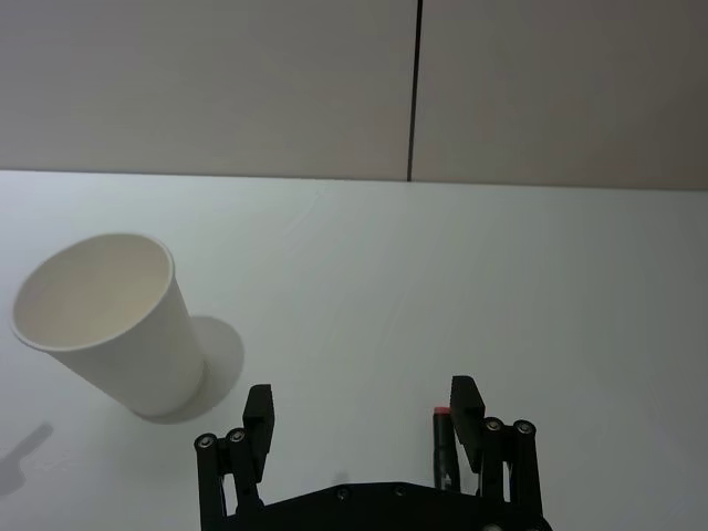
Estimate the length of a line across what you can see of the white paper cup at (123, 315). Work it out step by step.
True size ≈ 8.8 cm
Opposite edges: (84, 379), (166, 249)
Size in pixels = sqrt((166 - 84)^2 + (379 - 249)^2) = 154 px
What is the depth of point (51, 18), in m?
0.387
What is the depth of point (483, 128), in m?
0.423
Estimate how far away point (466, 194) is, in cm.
46.9
